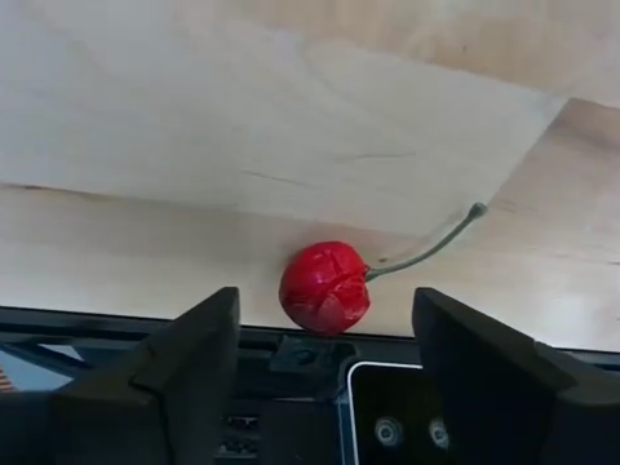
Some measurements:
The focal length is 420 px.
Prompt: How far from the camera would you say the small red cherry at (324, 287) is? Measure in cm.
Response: 10.0 cm

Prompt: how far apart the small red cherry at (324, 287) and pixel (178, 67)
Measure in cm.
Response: 5.7 cm

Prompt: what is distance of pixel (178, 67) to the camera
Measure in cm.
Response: 6.9 cm

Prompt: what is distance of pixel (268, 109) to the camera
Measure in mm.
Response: 76 mm

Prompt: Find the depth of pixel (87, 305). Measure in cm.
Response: 11.9 cm

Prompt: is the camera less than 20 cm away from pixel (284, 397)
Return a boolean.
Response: True

